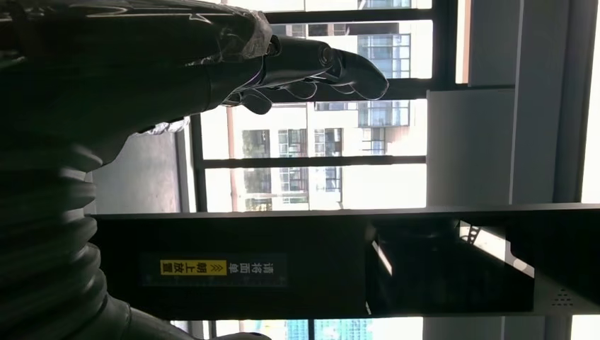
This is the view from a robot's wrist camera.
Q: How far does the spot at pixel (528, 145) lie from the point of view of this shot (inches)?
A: 83.3 inches, roughly.
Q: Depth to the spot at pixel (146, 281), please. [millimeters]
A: 411 millimeters, roughly.
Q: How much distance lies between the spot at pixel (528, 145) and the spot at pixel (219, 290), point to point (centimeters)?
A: They're about 243.8 centimeters apart.
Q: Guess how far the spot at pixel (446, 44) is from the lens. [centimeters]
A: Approximately 235.7 centimeters.
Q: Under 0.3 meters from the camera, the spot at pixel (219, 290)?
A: No.
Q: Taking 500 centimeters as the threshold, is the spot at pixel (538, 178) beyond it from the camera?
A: No.
